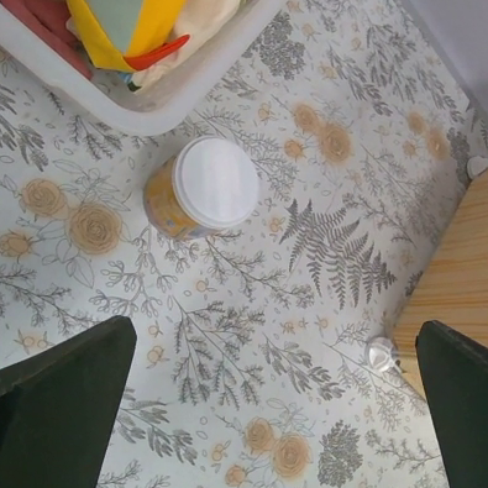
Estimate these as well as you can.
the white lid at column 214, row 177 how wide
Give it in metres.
The white lid at column 214, row 177 is approximately 0.063m in width.

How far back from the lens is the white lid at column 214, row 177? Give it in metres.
From the viewpoint of this photo, the white lid at column 214, row 177 is 0.336m away.

